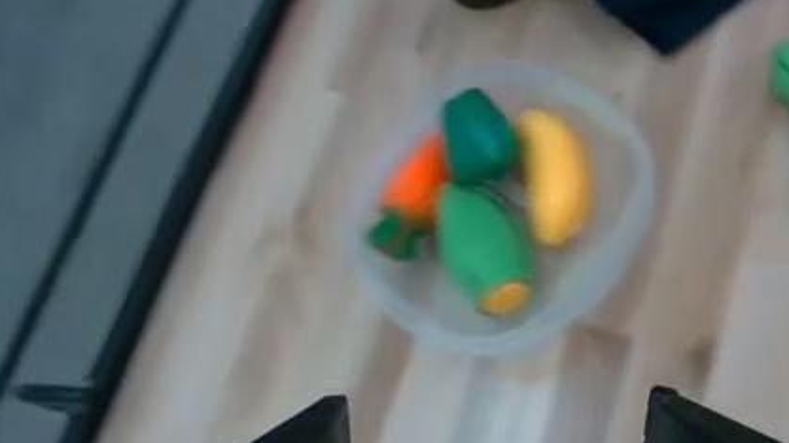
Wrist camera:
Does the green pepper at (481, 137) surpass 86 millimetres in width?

nope

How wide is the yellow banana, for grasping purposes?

37 millimetres

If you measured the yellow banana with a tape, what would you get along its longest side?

83 millimetres

